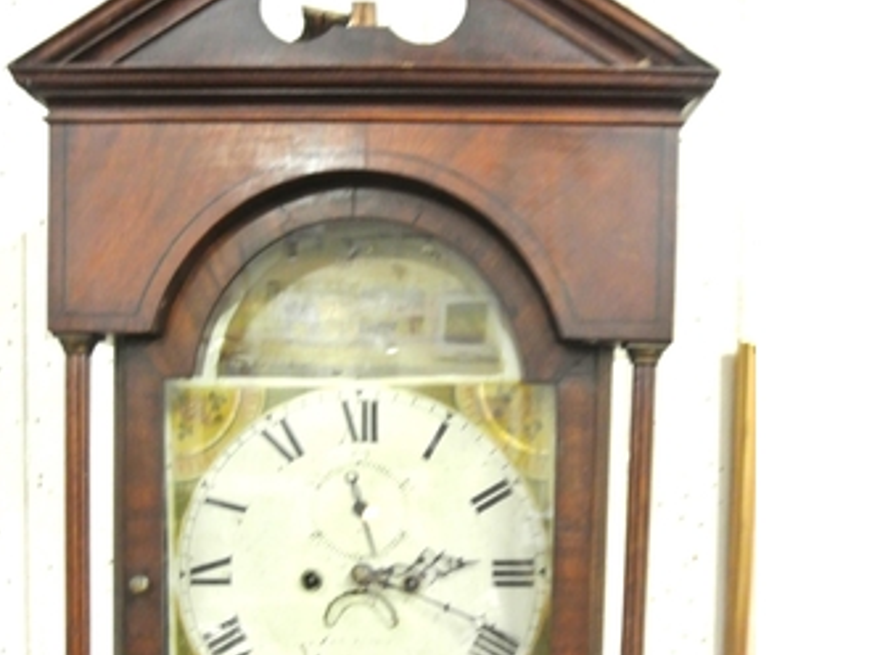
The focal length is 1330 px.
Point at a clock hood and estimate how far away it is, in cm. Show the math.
Pixel: (355, 62)
Edge pixels: (22, 56), (714, 72)
Span in pixels = √((714 − 22)² + (72 − 56)²) = 692 px
Real span ≈ 56.8 cm
Depth = focal length × real span / span in pixels = 1330 × 56.8 / 692 = 109.2 cm
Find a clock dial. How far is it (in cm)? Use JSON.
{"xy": [360, 571], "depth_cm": 115.2}
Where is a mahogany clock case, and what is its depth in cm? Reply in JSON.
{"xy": [395, 154], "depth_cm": 110.2}
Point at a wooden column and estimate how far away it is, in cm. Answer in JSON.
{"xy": [635, 595], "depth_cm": 111.5}
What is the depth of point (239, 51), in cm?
110.3
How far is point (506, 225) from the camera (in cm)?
109.6
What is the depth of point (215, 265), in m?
1.13
